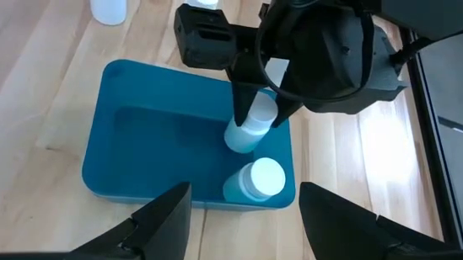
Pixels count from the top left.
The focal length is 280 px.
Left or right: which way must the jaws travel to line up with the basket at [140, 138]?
Left.
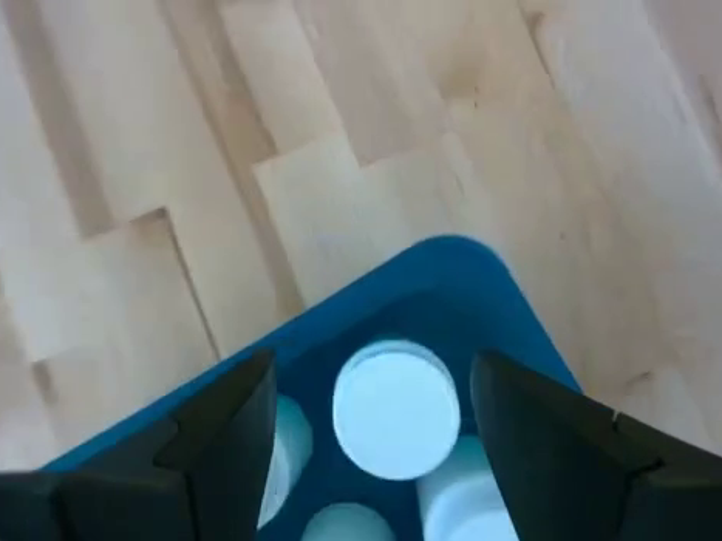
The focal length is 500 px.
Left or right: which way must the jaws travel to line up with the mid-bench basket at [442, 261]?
Right.
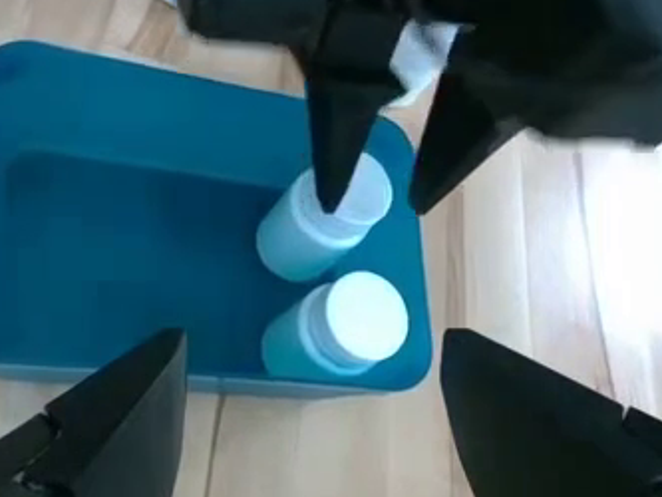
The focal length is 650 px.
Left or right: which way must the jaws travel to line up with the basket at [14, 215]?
Left.
